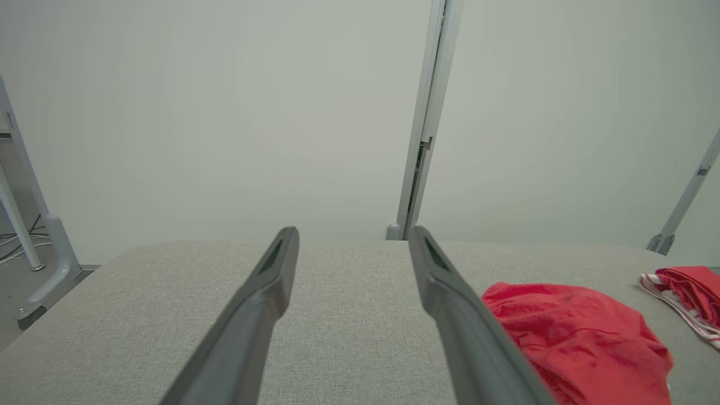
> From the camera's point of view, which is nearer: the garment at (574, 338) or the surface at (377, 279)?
garment at (574, 338)
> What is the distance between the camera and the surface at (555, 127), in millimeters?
770
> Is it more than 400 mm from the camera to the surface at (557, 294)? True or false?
False.
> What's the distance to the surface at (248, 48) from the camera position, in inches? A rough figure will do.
24
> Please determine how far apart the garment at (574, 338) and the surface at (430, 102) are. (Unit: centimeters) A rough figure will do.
64
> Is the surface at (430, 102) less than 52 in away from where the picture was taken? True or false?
True.
